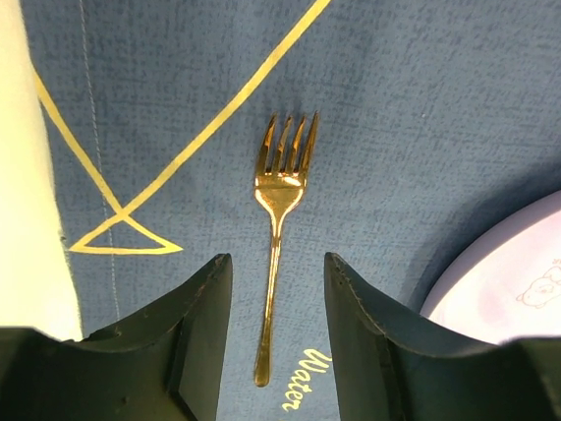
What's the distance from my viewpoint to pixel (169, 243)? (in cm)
roughly 18.4 cm
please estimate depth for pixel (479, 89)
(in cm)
roughly 15.5 cm
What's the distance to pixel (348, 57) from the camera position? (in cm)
roughly 14.2 cm
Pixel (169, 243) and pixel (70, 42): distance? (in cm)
roughly 9.3 cm
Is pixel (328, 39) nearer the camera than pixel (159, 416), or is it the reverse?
pixel (159, 416)
